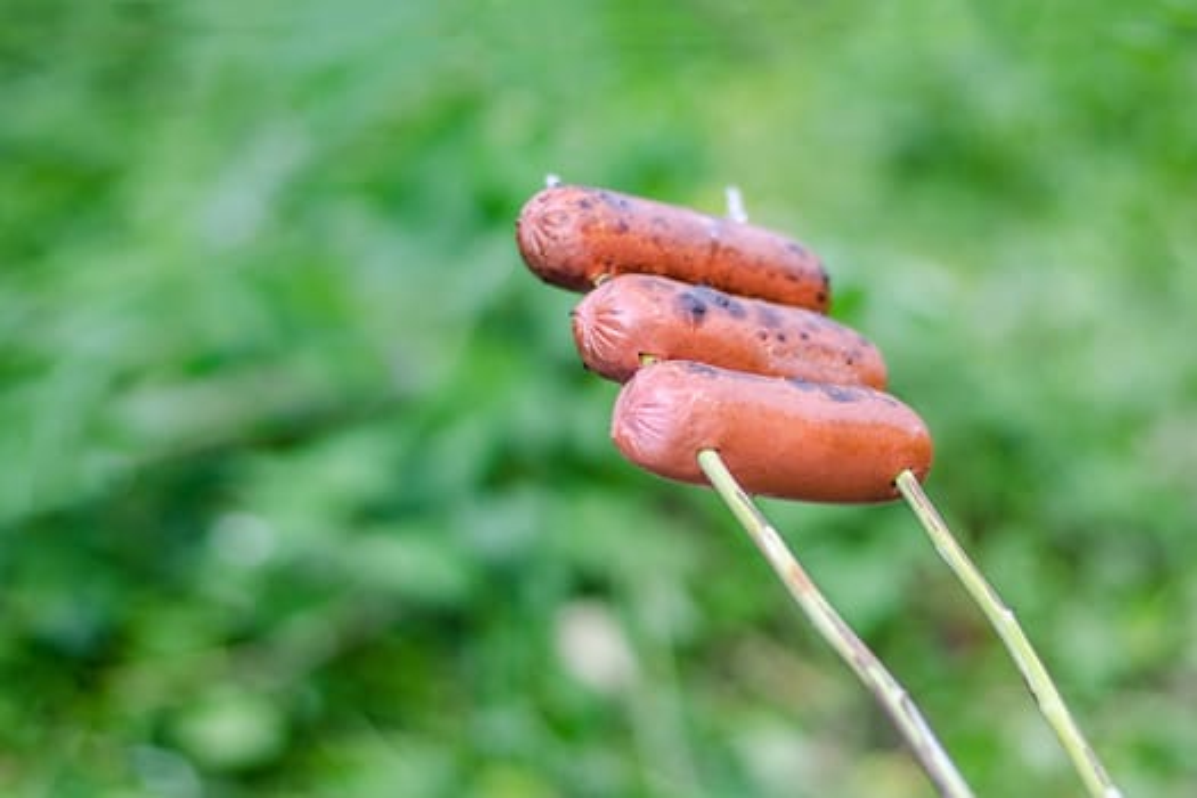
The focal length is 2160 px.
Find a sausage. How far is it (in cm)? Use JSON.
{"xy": [769, 432], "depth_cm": 63.0}
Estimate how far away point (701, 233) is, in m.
0.696
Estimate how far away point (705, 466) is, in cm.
61.8
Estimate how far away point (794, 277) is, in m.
0.733
